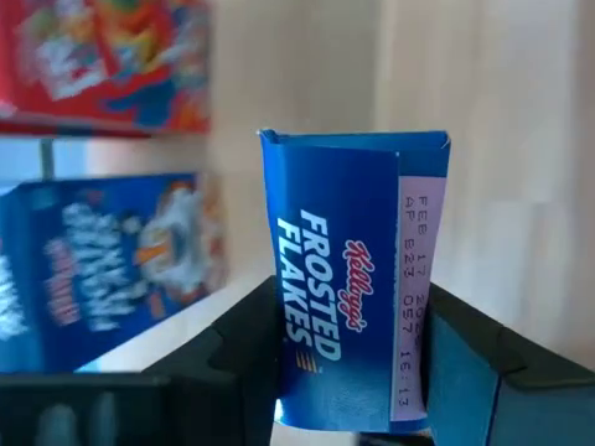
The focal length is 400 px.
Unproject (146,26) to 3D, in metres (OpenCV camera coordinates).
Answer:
(-0.067, -0.088, 0.182)

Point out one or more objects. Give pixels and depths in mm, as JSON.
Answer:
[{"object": "blue box", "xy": [353, 279], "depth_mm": 79}]

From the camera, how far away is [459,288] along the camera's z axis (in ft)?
1.126

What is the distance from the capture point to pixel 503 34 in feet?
0.998

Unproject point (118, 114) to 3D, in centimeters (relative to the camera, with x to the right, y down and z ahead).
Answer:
(-7.6, -4.6, 17.4)

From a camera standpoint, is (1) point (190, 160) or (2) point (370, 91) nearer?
(1) point (190, 160)

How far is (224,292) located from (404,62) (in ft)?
0.781

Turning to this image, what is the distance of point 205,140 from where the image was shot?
0.801 ft

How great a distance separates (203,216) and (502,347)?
7.26 inches

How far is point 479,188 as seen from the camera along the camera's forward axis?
1.071 feet

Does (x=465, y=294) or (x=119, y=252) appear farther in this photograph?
(x=465, y=294)

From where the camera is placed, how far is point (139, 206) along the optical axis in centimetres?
18.1

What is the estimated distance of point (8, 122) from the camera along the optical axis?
0.551 ft

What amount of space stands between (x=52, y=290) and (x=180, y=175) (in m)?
0.084

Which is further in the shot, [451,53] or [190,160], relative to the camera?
[451,53]

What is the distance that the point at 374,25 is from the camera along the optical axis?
0.338 metres

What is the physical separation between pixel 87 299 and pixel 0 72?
83 mm

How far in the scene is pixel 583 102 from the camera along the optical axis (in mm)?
291
